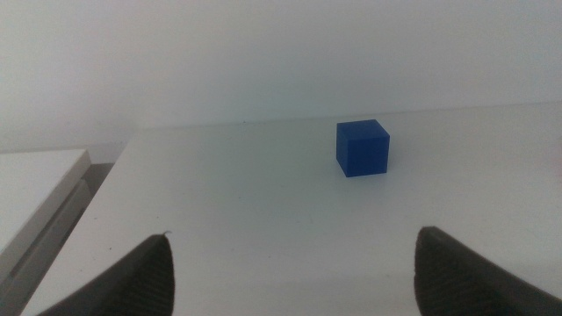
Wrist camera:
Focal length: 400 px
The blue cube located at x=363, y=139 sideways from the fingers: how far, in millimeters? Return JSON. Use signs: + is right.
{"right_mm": 91}
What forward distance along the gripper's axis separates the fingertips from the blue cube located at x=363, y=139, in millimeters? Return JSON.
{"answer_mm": 328}
